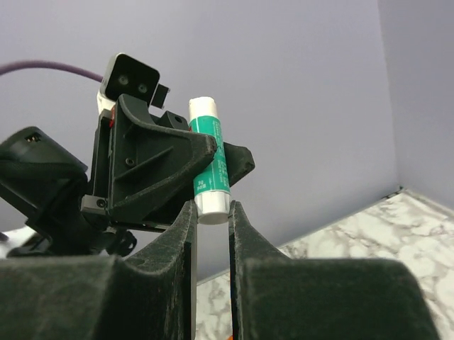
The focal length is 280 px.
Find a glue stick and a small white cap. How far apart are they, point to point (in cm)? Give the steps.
Glue stick: at (211, 187), depth ≈ 13.9 cm
Small white cap: at (213, 203), depth ≈ 13.5 cm
Difference in the image plane ≈ 0.8 cm
Depth difference = 13.9 - 13.5 = 0.4 cm
Straight-line distance = √(difference in the image plane² + depth difference²) = √(0.8² + 0.4²) = 0.9 cm
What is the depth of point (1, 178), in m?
0.23
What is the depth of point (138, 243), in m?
0.69
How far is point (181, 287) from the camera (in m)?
0.07
